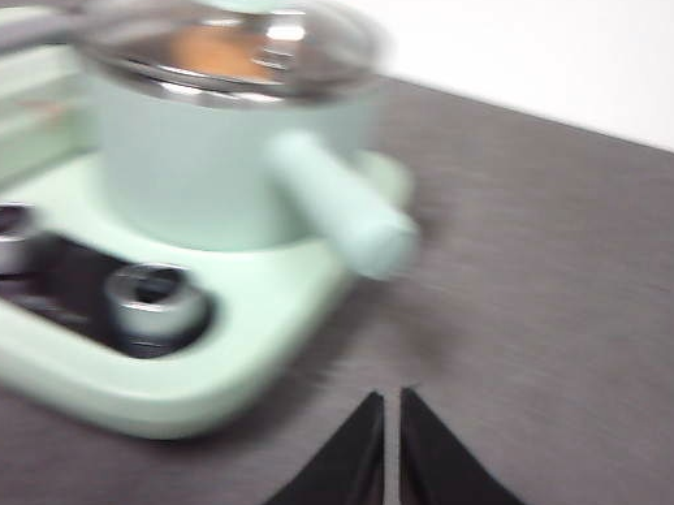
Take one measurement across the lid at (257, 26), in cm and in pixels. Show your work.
Actual size ≈ 14.8 cm
Edges: (87, 14), (376, 36)
Size in the image = sqrt((376 - 87)^2 + (36 - 14)^2) = 290 px
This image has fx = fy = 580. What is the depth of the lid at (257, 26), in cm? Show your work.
Depth = focal length * actual size / size in the image = 580 * 14.8 / 290 = 29.6 cm
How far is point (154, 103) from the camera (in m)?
0.258
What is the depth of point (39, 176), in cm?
33.8
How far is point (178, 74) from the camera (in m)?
0.251
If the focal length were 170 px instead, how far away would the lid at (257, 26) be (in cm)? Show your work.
Depth = focal length * actual size / size in the image = 170 * 14.8 / 290 = 8.7 cm
